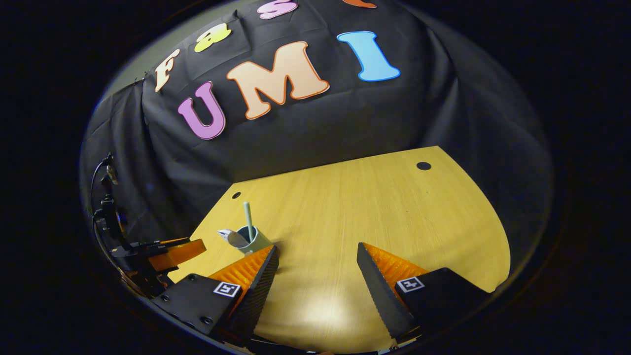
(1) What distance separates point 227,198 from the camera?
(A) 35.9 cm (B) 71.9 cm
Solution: B
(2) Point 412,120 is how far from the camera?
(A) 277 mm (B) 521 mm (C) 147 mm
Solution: B
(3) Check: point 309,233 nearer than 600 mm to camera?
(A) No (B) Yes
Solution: B
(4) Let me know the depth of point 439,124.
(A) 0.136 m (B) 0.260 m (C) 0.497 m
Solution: C
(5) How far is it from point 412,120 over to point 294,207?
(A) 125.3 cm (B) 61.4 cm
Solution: B
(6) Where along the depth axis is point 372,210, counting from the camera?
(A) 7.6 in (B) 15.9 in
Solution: B
